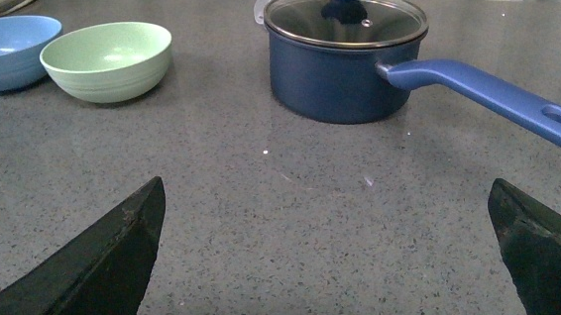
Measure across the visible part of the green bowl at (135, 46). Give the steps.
Real size ~ 12.4 cm
Edge pixels: (41, 62), (169, 62)
Size in the image = 169 - 41 = 128 px
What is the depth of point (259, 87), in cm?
45.4
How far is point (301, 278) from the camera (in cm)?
24.7
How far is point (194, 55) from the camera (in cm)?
53.0
